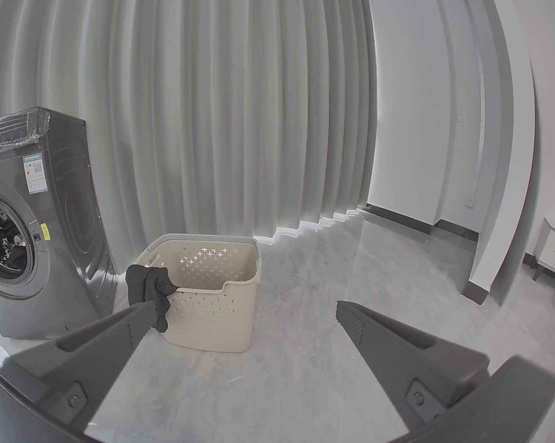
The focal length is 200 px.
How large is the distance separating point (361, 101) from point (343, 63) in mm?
405

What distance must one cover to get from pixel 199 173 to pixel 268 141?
46.6 cm

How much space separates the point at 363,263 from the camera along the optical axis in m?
1.185

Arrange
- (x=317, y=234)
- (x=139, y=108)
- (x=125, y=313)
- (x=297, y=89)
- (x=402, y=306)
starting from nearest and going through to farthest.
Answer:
(x=125, y=313) < (x=139, y=108) < (x=402, y=306) < (x=297, y=89) < (x=317, y=234)

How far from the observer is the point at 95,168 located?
2.054ft

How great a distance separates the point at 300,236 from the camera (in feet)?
4.948

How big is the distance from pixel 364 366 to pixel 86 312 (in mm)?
1003

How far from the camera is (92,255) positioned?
0.555m

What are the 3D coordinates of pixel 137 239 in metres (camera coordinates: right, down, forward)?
(-0.756, 0.115, 0.904)

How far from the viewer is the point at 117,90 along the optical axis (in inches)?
23.40

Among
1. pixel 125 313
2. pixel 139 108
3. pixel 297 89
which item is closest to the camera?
pixel 125 313

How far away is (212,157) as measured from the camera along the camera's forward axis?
96.8 centimetres

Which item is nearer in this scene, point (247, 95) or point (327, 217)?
point (247, 95)

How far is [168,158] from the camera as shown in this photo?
2.825ft

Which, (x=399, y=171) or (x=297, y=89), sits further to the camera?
(x=399, y=171)

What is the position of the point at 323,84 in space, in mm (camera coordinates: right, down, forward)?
(360, -959, 1202)

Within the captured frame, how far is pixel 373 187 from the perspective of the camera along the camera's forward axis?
1.939 metres

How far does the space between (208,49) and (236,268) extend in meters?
1.073

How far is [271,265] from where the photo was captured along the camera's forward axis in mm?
1143

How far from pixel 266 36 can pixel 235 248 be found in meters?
1.215

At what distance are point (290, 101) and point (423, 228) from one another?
1.523 meters

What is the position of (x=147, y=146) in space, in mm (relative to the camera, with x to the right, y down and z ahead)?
(-631, -366, 783)

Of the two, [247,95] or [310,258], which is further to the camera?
[310,258]
